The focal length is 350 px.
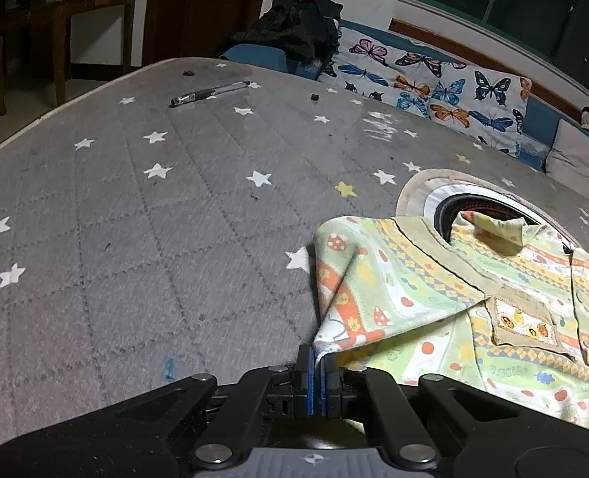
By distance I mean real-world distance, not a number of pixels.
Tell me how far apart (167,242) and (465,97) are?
6.154 ft

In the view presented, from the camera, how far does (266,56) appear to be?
1.271m

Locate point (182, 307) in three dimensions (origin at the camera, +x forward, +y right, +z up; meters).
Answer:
(0.185, -0.062, -0.037)

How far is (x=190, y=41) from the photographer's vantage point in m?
2.069

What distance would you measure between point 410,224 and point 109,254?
22.0 centimetres

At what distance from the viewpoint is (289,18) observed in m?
1.365

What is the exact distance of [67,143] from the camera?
29.6 centimetres

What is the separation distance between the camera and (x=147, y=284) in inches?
7.50

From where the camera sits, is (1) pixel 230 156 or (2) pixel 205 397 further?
(1) pixel 230 156

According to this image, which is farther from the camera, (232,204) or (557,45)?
(557,45)

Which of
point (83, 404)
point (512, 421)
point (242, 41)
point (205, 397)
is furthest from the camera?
point (242, 41)

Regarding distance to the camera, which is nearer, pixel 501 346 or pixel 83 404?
pixel 83 404

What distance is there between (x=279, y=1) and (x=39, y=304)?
6.096 ft

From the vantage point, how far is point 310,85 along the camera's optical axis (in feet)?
1.811

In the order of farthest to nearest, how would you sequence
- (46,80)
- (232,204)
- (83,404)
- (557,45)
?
1. (46,80)
2. (557,45)
3. (232,204)
4. (83,404)

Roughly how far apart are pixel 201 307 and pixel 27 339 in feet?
0.347

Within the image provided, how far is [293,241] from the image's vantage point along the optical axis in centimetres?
24.4

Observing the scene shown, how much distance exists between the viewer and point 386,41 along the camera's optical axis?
1.652 metres

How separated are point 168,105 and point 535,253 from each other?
44.9 cm

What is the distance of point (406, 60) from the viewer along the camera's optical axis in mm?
1619

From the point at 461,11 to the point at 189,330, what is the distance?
2884 millimetres

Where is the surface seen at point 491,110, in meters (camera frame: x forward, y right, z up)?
(1.595, 1.052, 0.730)

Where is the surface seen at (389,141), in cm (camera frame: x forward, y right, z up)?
(42.5, 12.0, 12.7)
